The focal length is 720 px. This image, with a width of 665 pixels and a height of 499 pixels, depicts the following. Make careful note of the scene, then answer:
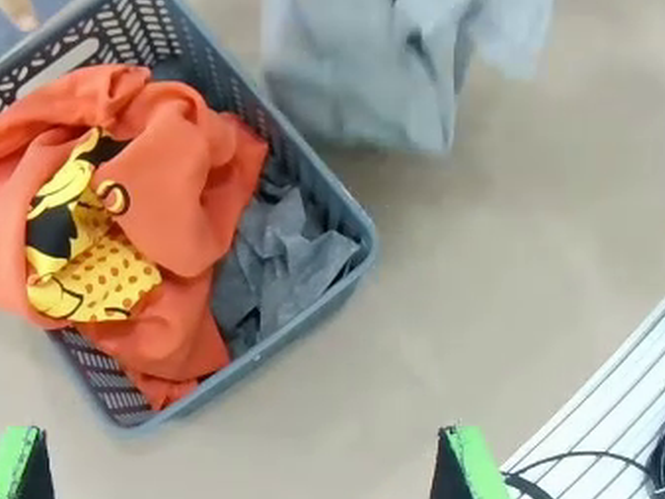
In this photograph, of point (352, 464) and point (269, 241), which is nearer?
point (269, 241)

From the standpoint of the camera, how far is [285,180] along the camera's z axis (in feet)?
1.833

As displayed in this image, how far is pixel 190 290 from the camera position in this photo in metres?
0.492

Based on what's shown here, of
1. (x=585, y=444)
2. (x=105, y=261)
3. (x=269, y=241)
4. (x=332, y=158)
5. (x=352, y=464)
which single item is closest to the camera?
(x=105, y=261)

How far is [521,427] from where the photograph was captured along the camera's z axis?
56.4 centimetres

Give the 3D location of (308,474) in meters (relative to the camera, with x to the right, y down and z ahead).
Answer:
(-0.015, 0.181, 0.559)

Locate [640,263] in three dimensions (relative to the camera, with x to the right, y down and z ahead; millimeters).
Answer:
(272, 15, 593)

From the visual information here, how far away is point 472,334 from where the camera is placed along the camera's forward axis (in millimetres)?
583

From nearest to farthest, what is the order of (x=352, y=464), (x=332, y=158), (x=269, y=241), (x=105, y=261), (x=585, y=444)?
(x=105, y=261) < (x=269, y=241) < (x=352, y=464) < (x=332, y=158) < (x=585, y=444)

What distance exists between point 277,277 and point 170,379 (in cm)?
11.5

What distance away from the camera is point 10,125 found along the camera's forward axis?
1.397 ft

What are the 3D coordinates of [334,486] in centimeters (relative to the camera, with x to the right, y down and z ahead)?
(0.6, 19.0, 55.6)

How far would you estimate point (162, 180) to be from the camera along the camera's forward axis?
41.8cm

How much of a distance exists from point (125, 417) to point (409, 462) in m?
0.229

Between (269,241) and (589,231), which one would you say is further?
(589,231)

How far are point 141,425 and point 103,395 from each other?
0.033 metres

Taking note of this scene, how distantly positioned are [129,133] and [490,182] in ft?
1.034

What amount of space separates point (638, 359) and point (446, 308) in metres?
0.276

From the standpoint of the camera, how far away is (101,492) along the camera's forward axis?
55.5cm

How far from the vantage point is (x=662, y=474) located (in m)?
0.663

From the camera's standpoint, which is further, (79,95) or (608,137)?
(608,137)

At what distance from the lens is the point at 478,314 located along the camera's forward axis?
58.6 centimetres

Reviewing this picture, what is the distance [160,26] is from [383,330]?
32.1 cm
